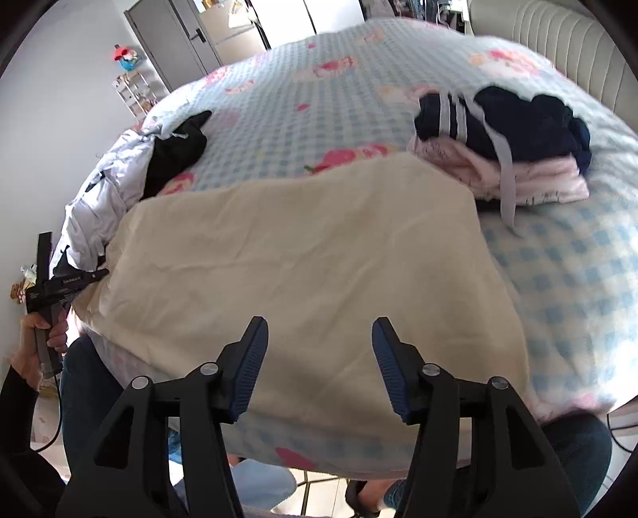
nearest pick (point 445,310, point 240,313): Point 445,310.
nearest pick (point 402,107, point 206,376): Point 206,376.
nearest pick (point 260,276, point 221,163): Point 260,276.
depth of point 503,140: 6.6 inches.
true distance point 240,313 to point 206,376: 5.4 inches.
d(point 260,276, point 445,310): 6.3 inches.
